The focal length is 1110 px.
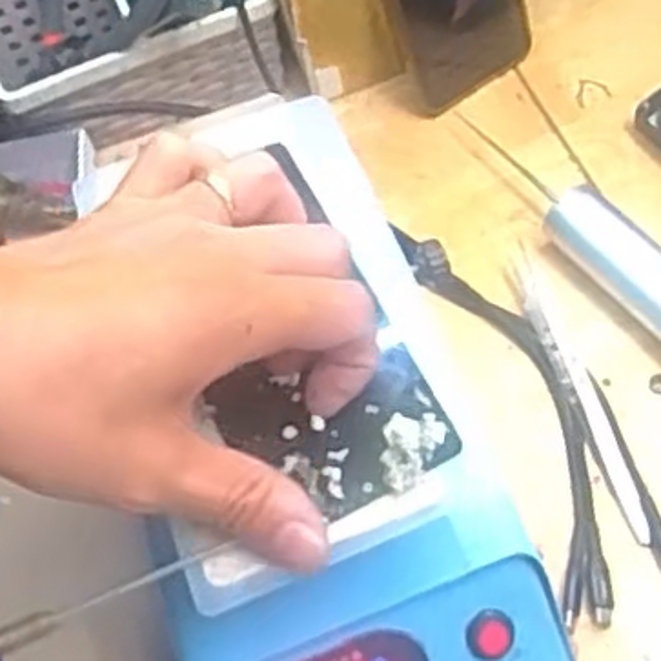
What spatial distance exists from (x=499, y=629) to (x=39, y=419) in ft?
0.61

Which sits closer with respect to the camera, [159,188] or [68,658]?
[159,188]

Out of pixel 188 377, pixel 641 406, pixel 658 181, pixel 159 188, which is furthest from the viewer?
pixel 658 181

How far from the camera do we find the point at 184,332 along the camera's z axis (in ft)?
1.07

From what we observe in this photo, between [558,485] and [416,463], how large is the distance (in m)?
0.15

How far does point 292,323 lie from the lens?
34.2 centimetres

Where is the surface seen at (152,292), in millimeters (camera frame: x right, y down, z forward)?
(-52, -12, 331)

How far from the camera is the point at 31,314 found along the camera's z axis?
0.32 meters

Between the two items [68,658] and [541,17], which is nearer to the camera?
[68,658]

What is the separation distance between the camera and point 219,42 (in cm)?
57.7

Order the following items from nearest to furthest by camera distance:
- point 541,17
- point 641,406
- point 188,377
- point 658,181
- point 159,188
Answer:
point 188,377, point 159,188, point 641,406, point 658,181, point 541,17

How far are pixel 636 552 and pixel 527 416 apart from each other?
3.03 inches

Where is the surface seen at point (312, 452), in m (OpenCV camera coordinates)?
(-0.006, 0.039, 0.370)

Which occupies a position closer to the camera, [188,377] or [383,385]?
[188,377]

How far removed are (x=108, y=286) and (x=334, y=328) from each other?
0.07 meters

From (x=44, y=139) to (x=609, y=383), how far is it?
1.002 ft

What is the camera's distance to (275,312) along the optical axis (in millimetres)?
337

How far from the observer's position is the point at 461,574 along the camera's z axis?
0.40m

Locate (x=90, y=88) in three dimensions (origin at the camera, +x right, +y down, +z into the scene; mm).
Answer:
(-122, -123, 569)

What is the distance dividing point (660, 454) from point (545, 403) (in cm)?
5.6

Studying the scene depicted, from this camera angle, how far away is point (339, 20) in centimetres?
56.8

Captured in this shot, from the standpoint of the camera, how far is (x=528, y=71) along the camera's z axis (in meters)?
0.61

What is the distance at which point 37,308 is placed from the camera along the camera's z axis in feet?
1.05
